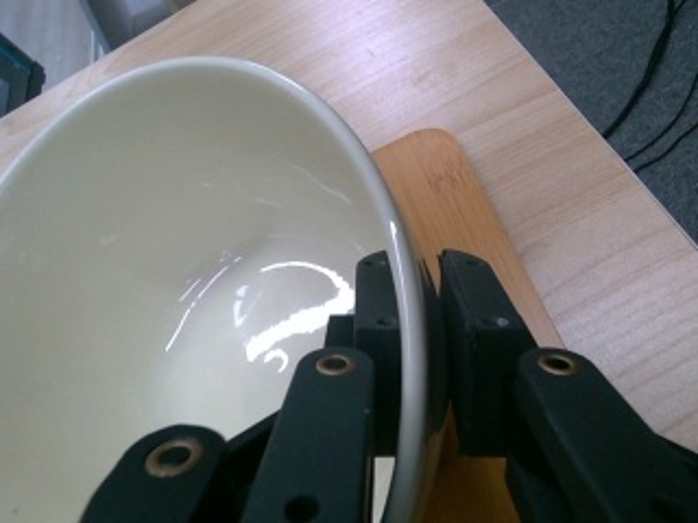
Operator: Estimate the distance that separates the bowl at (138, 271) and the spot at (66, 297). In cm, please. No need to be exact. Write numbers in words.
Robot: Three centimetres.
Operator: Estimate the distance that separates the spot at (345, 73) and the coaster at (454, 186). In cm, please. No need to be exact. Write numbers in words.
Robot: Nine centimetres.
Operator: Estimate the distance that separates the spot at (557, 219) and the spot at (62, 27). In cm, please. No need to be exact. Write numbers in words.
Robot: Two hundred forty-four centimetres.
